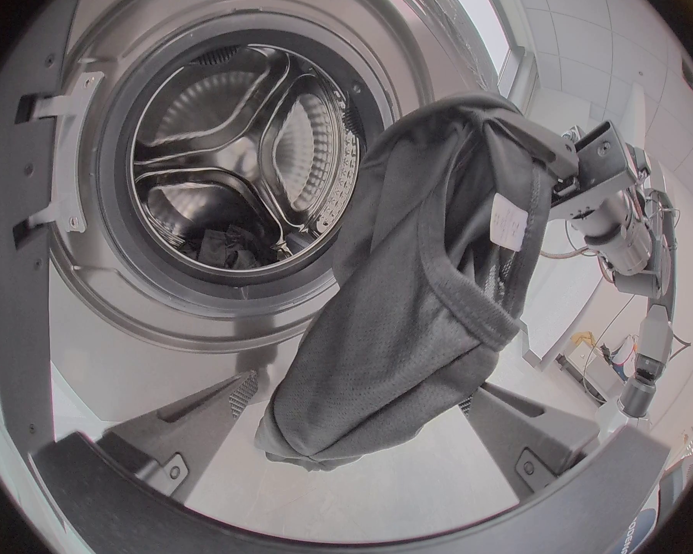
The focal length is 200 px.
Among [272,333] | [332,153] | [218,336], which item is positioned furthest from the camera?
[332,153]

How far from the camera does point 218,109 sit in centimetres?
26.6

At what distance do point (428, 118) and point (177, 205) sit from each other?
1.561 ft

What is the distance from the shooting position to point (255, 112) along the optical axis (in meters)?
0.303

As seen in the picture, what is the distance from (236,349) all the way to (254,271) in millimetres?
120

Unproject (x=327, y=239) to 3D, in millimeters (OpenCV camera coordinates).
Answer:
(-31, -61, 322)

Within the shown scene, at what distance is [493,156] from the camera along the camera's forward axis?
7.9 cm

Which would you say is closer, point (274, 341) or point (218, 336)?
point (218, 336)

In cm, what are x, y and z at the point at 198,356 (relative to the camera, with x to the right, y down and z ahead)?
(-20.2, 11.0, 22.5)

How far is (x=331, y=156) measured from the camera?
0.448 meters

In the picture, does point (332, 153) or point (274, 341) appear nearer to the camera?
point (274, 341)

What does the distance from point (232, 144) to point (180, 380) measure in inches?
17.00

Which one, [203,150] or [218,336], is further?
[203,150]

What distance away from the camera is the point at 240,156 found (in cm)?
34.1

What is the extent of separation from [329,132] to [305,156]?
0.273 feet

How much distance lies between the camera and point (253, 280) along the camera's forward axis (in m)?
0.285

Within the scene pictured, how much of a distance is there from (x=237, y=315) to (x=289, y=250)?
0.956 ft

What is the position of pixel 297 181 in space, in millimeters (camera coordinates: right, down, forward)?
(-124, -242, 471)

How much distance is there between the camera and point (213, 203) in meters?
0.375

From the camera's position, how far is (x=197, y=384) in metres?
0.252

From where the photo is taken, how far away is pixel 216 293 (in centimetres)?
21.7

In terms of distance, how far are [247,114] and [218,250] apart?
0.275 meters

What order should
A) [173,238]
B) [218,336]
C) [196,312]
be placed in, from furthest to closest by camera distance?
1. [173,238]
2. [218,336]
3. [196,312]
